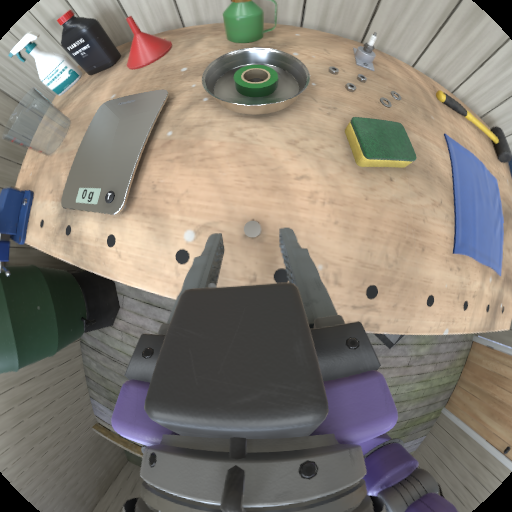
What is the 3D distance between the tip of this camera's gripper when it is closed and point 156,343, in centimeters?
12.1

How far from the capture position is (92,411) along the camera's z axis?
3.618ft

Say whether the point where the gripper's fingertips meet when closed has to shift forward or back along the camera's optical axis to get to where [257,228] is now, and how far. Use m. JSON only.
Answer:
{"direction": "forward", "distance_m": 0.048}

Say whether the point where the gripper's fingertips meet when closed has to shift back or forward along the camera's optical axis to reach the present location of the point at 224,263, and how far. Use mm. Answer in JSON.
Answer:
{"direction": "forward", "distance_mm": 62}

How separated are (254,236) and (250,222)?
0.016m

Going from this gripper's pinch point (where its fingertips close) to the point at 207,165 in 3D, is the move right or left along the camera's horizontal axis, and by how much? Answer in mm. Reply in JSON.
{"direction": "left", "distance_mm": 58}

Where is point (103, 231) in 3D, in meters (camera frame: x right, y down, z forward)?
(-0.225, -0.036, 0.237)

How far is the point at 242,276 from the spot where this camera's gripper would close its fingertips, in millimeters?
73

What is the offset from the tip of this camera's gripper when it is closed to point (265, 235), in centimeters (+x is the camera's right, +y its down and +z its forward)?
(1.5, -1.0, 6.2)

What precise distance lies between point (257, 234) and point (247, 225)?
1.5 centimetres

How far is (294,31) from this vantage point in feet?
0.787

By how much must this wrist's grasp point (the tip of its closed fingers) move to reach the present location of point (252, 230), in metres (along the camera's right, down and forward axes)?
(0.000, -0.014, 0.048)

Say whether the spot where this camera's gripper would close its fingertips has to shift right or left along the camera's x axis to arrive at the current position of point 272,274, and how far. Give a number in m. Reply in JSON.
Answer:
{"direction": "right", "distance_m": 0.023}

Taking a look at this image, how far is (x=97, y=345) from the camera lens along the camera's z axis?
1128 mm

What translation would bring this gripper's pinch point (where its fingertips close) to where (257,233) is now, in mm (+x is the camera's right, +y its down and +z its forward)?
(6, -10, 48)

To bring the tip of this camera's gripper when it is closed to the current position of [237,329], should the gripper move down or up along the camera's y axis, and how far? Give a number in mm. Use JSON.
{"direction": "down", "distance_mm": 29}

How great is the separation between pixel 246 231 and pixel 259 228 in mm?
14

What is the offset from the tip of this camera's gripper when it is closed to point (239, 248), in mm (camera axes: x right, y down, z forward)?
(-15, 5, 62)

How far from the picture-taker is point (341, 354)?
0.170 feet

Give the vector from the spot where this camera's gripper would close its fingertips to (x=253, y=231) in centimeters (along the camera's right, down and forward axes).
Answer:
(0.1, -1.3, 4.8)
